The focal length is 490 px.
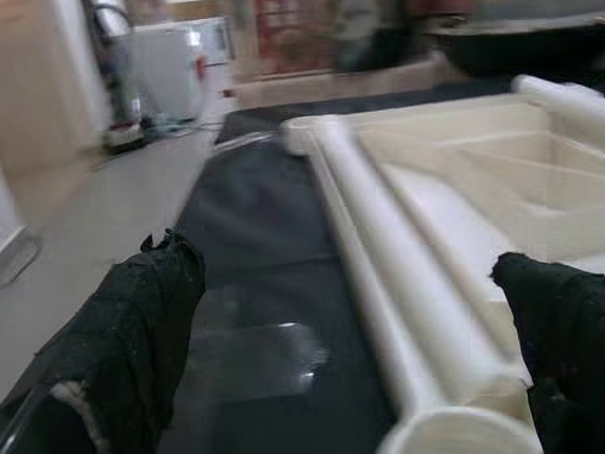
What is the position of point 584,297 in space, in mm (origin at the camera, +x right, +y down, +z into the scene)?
(45, 11, 75)

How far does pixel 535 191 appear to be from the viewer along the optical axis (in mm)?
362

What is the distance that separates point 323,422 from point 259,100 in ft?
3.013

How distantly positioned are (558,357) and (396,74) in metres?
1.053

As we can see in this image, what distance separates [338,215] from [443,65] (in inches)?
30.05

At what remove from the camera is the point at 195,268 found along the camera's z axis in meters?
0.102

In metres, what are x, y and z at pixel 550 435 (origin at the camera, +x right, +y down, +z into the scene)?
(0.041, 0.034, 0.079)

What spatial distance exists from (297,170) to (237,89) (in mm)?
602

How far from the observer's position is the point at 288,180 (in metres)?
0.483

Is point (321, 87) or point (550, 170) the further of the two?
point (321, 87)

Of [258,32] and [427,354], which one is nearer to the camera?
[427,354]

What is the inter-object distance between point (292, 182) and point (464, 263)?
22.2 cm

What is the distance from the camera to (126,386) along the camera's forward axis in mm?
69

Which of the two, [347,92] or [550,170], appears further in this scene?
[347,92]

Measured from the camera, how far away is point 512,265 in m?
0.098

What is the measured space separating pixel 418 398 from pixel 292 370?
0.236ft

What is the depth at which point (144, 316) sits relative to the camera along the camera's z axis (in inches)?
2.97

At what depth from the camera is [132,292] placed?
0.252 ft

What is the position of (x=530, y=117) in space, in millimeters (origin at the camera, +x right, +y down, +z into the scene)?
(258, -124, 532)

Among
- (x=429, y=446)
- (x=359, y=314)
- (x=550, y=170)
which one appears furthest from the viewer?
(x=550, y=170)

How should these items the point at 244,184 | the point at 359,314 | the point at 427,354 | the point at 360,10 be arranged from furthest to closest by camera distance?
the point at 360,10 → the point at 244,184 → the point at 359,314 → the point at 427,354

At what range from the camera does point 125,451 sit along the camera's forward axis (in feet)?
0.228

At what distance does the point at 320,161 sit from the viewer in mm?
442
